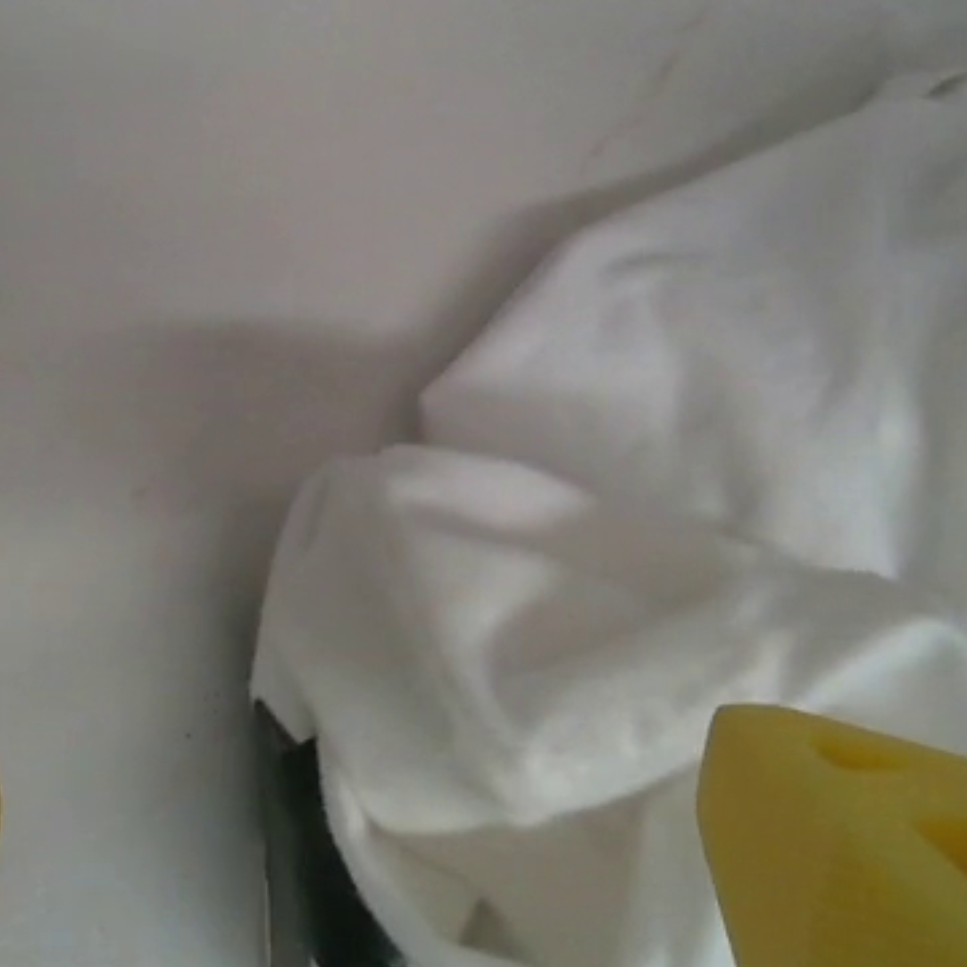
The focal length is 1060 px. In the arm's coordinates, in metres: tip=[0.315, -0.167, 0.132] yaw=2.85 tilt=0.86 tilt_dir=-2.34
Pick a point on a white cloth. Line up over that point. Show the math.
White cloth: pixel (821, 437)
Where the gripper would land: (53, 720)
Error right in the image ≈ 0.155 m
Error up in the image ≈ 0.057 m
Image right, in the arm's axes = (cos(yaw), sin(yaw)) = (cos(2.85), sin(2.85)) = (-0.958, 0.287)
Image up, in the arm's axes = (-sin(yaw), cos(yaw)) = (-0.287, -0.958)
Move = error right * image right + error up * image up = 0.155 * (-0.958, 0.287) + 0.057 * (-0.287, -0.958) = (-0.165, -0.010) m
Goal = tip + move = (0.315, -0.167) + (-0.165, -0.010) = (0.150, -0.177) m
Length of the move = sqrt((-0.165)^2 + (-0.010)^2) = 0.165 m
Lined up before moving (within 0.02 m)? 0.165 >= 0.02, so no
